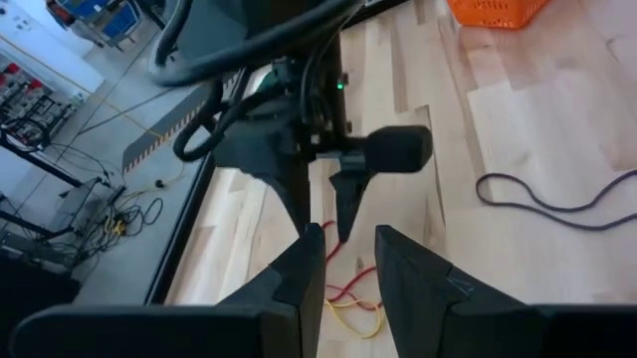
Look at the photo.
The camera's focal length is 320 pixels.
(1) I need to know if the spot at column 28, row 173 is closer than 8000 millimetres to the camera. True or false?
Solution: true
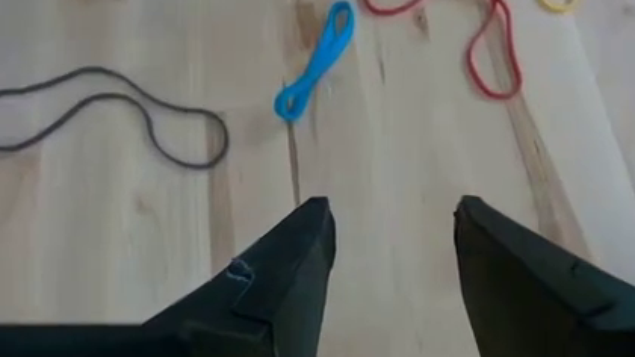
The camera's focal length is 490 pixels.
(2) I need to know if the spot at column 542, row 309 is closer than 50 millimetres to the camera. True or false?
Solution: false
